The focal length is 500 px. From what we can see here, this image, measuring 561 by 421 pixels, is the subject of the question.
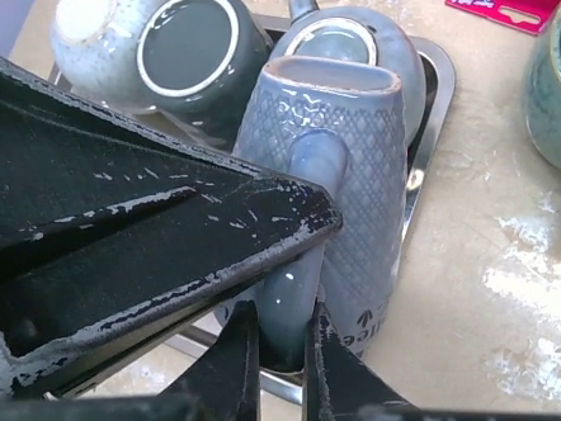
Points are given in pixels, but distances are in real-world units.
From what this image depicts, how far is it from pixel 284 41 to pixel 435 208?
0.462 feet

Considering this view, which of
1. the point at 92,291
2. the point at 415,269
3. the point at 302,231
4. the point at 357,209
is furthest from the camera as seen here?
the point at 415,269

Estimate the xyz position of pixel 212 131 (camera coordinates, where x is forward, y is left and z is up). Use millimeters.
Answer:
(334, 44, 51)

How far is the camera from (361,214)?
145mm

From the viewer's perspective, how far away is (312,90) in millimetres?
139

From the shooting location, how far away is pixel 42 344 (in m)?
0.08

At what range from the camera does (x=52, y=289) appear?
0.287 ft

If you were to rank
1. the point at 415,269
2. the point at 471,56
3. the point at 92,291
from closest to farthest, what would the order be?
the point at 92,291
the point at 415,269
the point at 471,56

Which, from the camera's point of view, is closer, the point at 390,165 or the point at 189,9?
the point at 390,165

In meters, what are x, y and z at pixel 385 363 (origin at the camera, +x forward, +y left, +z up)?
(0.313, -0.067, -0.098)

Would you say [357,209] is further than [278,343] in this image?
Yes

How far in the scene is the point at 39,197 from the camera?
0.10m

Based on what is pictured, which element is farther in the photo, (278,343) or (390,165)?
(390,165)

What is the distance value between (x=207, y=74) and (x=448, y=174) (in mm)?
165

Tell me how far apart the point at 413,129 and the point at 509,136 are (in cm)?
7.3

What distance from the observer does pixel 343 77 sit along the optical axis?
14.6 centimetres

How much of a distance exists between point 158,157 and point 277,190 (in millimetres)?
27

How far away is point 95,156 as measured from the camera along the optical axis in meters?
0.10

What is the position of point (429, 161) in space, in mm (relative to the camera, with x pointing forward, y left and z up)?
(327, -97, 31)

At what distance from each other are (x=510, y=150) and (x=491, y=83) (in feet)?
0.16

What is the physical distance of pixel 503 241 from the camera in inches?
12.04

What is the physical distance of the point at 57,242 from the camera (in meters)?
0.09

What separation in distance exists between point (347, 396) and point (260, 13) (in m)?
0.38
